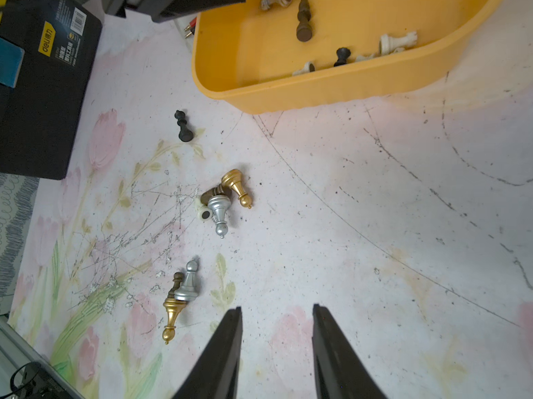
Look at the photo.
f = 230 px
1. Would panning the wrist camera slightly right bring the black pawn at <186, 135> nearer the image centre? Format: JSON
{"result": "no"}
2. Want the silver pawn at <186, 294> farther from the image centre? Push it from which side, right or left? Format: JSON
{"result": "right"}
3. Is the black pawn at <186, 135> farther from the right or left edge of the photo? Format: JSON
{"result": "right"}
